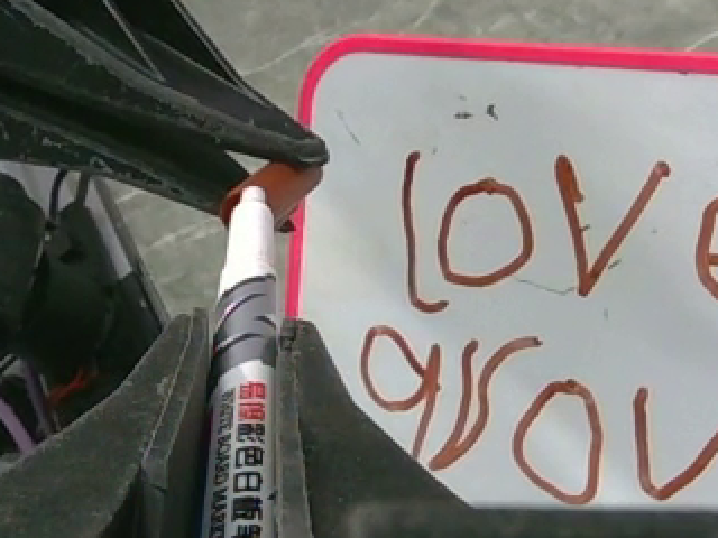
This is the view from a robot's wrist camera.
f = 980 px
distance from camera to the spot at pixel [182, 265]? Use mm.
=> 597mm
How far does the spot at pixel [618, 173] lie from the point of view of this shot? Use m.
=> 0.289m
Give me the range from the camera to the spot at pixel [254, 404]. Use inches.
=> 4.7in
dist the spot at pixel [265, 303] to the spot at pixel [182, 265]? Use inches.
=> 18.0in
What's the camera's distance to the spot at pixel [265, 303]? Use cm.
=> 15.0cm
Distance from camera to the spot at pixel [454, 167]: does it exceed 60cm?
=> no
